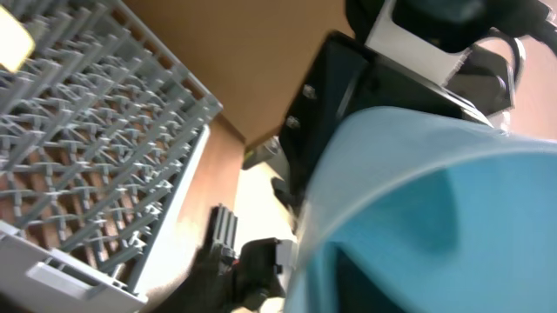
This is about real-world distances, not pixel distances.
Operator: What is the distance between the point at 129,35 and the point at 51,205, measured point to point?
Robot: about 0.378 m
Operator: What's the length of the vector from the point at 66,99 to the point at 226,160?
Robot: about 0.393 m
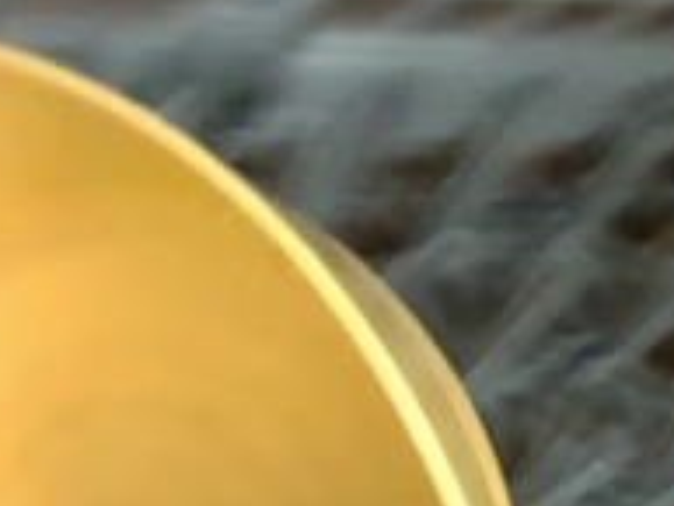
Operator: What is the distance between the point at 249,263 and the point at 490,176, measured point to point?
Robot: about 0.285 m
Operator: What's the length of the vector from the point at 567,423 to the point at 619,326?
Robot: about 0.047 m
